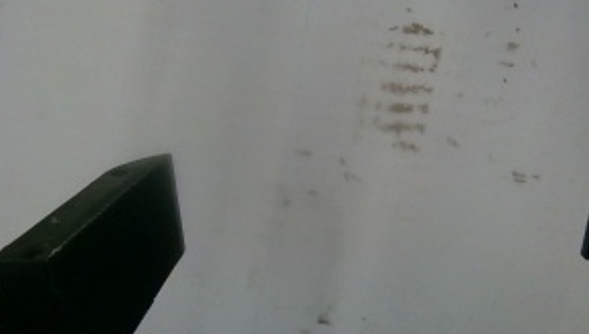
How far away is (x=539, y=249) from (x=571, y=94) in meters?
0.092

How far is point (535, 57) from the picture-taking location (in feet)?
0.768

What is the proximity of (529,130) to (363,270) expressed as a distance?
127 mm

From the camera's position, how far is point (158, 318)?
0.285m

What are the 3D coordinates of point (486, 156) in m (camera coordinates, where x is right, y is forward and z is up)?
(0.111, 0.244, 0.006)

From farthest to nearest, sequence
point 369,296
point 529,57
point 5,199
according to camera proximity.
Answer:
point 5,199
point 369,296
point 529,57

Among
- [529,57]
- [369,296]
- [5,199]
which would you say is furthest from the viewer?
[5,199]

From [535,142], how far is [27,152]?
0.997ft

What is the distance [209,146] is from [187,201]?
36 millimetres

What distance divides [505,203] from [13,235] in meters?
0.302

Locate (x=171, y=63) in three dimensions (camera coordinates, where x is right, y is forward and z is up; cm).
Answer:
(-7.1, 26.4, 6.1)

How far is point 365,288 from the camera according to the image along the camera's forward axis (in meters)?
0.264

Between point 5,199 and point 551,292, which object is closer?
point 551,292

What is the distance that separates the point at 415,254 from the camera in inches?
10.11

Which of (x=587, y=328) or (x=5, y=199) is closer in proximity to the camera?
(x=587, y=328)

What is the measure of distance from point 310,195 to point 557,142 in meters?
0.146

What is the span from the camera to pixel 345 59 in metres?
0.249

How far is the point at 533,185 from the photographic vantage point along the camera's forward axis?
0.242 m

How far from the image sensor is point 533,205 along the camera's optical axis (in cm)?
24.4

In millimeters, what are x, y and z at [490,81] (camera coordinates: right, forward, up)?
(112, 239, 48)

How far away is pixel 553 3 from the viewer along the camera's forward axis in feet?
0.753

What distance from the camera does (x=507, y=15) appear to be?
0.234 m
